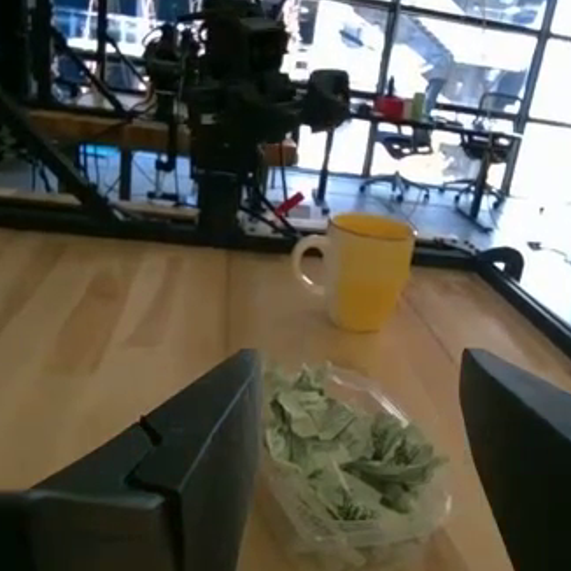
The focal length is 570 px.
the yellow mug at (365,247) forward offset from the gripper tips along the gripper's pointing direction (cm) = 41
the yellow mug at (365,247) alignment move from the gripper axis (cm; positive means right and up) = 3, -10
